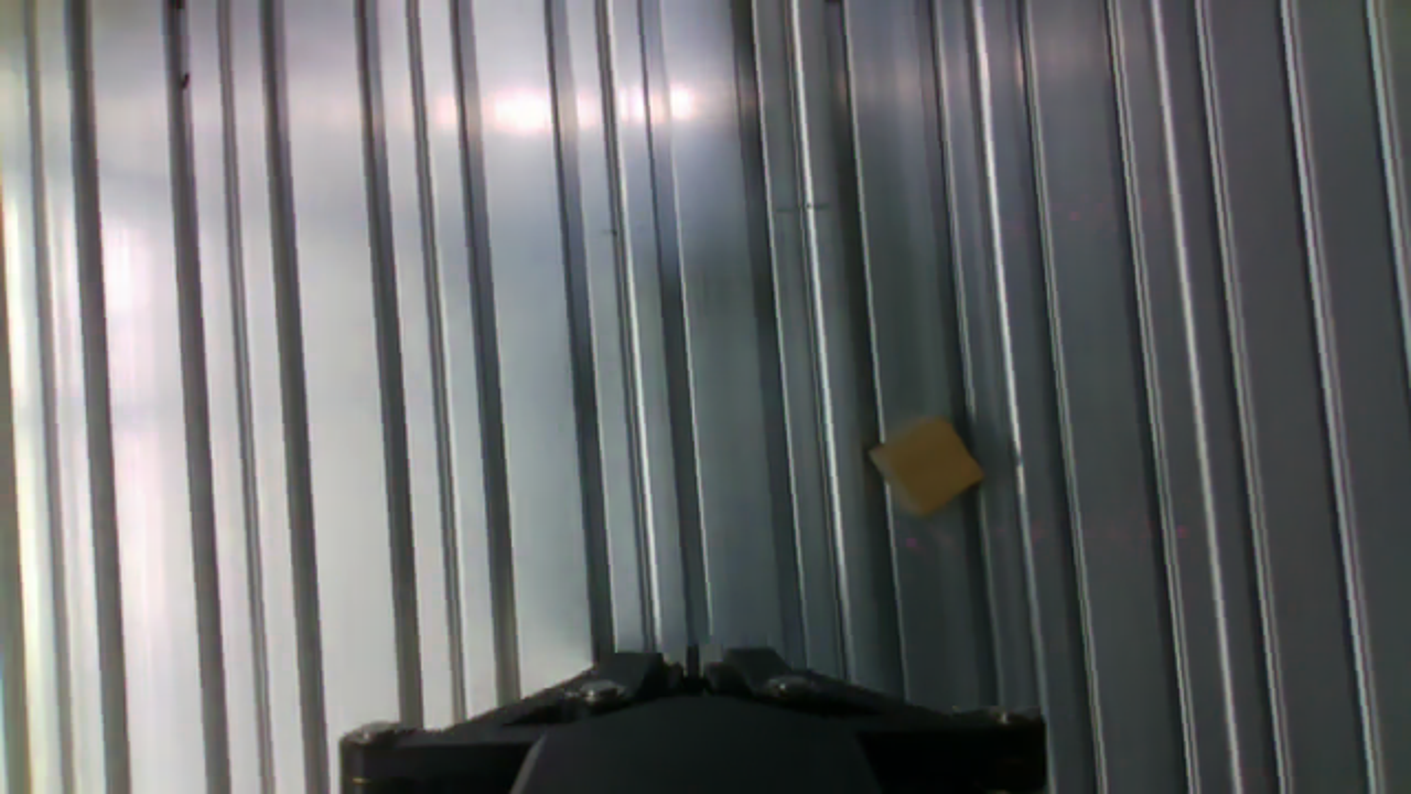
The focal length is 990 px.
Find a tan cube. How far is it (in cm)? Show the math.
Pixel: (922, 459)
Edges: (890, 488), (961, 444)
Span in the image = √((961 - 890)² + (488 - 444)²) = 84 px
Physical span ≈ 3.2 cm
Distance from the camera = focal length × physical span / span in the image = 990 × 3.2 / 84 = 37.7 cm
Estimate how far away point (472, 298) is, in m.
0.41
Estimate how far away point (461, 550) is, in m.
0.41
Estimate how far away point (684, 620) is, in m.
0.41
